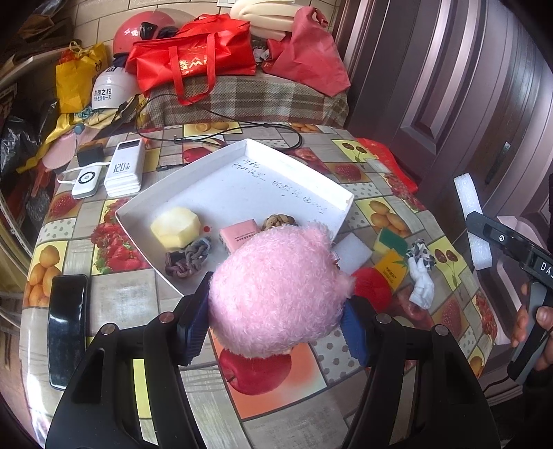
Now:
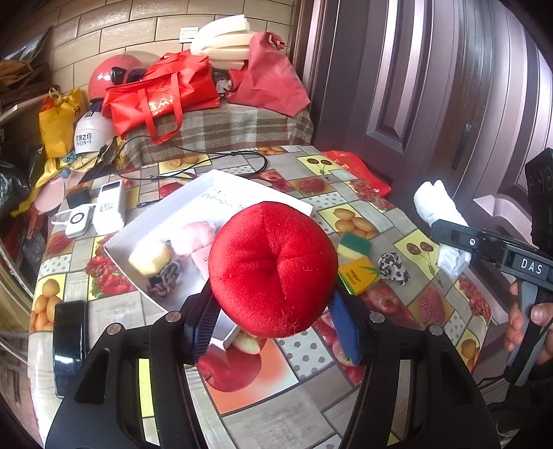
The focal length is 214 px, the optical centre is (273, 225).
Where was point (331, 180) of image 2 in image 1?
[367, 169]
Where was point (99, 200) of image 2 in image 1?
[114, 159]
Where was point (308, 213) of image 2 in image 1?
[348, 200]
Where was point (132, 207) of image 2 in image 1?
[150, 169]
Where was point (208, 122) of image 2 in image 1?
[241, 88]
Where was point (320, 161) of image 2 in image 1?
[355, 148]
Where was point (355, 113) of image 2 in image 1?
[391, 105]
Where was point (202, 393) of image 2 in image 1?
[223, 395]
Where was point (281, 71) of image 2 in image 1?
[324, 49]
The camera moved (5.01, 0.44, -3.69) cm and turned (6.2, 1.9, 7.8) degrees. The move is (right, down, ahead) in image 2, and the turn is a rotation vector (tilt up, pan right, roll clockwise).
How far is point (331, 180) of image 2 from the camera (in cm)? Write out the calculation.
Same point in image 1: (367, 169)
Lens distortion: too large to triangulate
Estimated depth ≈ 58.5 cm
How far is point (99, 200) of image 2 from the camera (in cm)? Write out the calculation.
Same point in image 1: (114, 159)
Lens distortion: too large to triangulate
Estimated depth ≈ 35.1 cm
